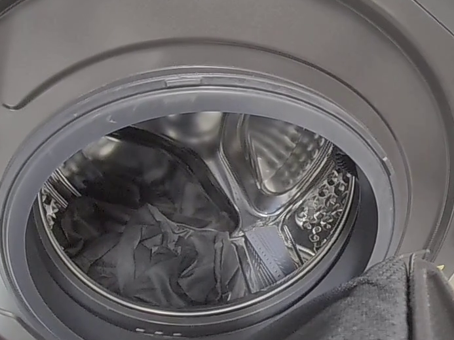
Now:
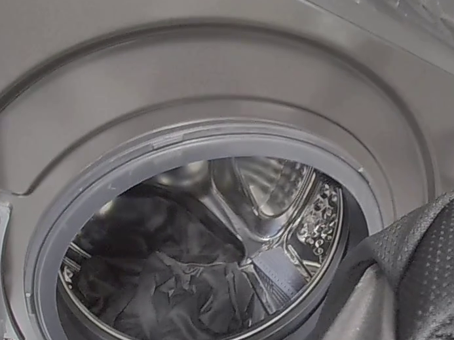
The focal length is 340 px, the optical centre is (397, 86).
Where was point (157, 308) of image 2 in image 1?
[137, 262]
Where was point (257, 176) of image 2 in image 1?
[266, 149]
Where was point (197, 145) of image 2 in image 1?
[214, 93]
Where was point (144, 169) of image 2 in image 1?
[151, 107]
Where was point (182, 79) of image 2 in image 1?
[214, 16]
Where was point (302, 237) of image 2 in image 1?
[301, 220]
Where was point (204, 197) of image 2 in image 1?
[209, 159]
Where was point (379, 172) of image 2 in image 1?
[402, 166]
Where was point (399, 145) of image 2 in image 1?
[429, 141]
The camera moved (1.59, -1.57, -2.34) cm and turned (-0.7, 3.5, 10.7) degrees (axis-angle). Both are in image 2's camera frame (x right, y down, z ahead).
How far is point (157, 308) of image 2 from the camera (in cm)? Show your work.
Match in image 1: (137, 262)
Lens distortion: too large to triangulate
Depth ≈ 35.2 cm
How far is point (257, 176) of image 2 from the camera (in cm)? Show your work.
Match in image 1: (266, 149)
Lens distortion: too large to triangulate
Depth ≈ 54.8 cm
